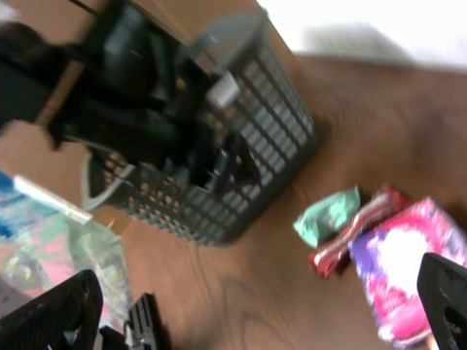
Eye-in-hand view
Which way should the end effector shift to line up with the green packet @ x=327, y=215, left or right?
Right, as far as I can tell.
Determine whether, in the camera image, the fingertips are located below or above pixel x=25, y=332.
The fingertips appear above pixel x=25, y=332 in the camera image.
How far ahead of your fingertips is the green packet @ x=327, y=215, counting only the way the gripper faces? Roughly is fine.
Roughly 14 in.
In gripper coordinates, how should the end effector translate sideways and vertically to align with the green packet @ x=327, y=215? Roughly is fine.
You'd move 5 in to the right and 8 in down.
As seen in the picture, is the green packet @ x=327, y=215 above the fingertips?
Yes.
